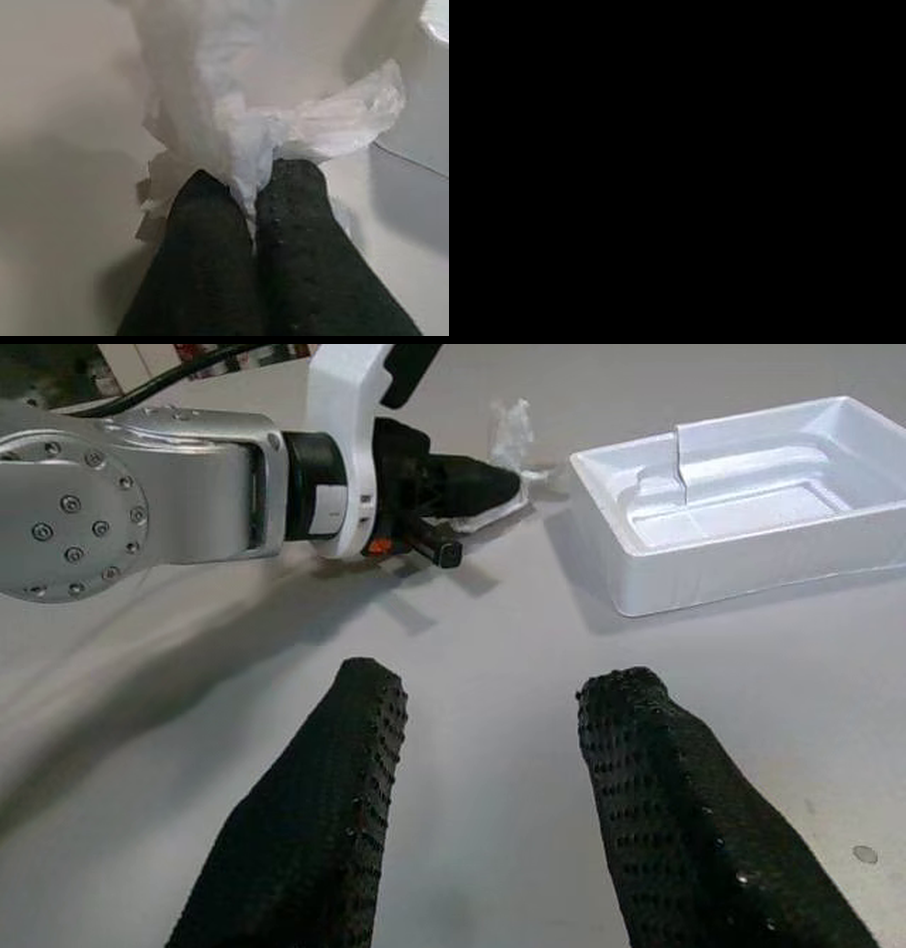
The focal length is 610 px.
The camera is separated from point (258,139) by 86 millimeters.
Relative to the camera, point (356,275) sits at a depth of 66 millimeters.
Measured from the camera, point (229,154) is 85 millimeters away.
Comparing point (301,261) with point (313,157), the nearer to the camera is point (301,261).
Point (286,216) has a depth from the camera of 74 millimeters.
